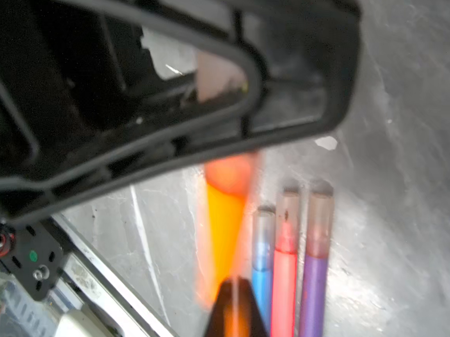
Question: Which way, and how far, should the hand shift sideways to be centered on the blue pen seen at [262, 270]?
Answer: Right: 21 millimeters

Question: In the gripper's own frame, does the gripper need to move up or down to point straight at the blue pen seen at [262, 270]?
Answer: Down

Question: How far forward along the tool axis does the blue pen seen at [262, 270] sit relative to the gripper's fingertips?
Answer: 63 millimeters

